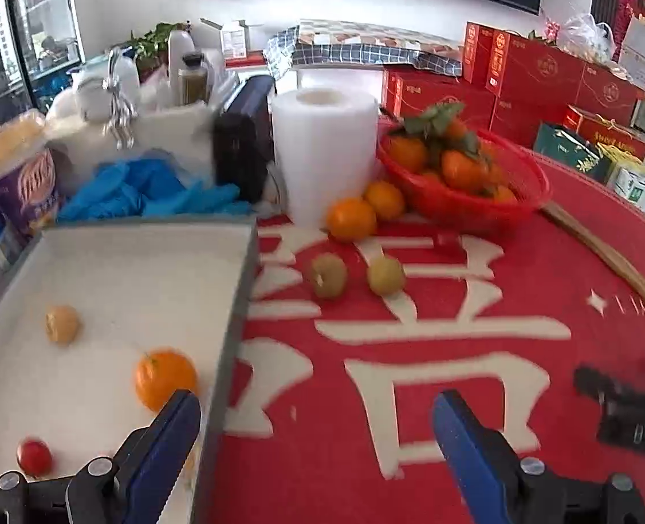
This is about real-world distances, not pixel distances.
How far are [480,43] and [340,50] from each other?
593mm

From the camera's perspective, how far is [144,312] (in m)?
0.22

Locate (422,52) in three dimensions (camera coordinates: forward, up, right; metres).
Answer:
(1.299, 0.921, 0.432)

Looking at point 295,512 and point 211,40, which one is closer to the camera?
point 295,512

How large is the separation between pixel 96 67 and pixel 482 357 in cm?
35.5

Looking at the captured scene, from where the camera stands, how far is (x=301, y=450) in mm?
158

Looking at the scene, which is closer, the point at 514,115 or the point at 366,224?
the point at 366,224

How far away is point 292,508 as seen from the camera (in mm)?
136

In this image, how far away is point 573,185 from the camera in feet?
1.24

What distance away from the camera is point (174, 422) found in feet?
0.29

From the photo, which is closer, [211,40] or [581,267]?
[581,267]

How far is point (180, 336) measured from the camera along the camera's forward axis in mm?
204

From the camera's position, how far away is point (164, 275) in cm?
24.1

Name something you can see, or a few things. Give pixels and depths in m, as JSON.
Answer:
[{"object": "tray", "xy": [232, 312], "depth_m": 0.181}]

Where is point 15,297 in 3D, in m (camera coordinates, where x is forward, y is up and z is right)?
(0.202, -0.020, -0.247)

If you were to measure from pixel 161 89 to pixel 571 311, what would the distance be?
367 millimetres

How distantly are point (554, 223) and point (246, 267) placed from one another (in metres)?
0.30

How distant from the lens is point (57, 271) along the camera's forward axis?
9.61 inches
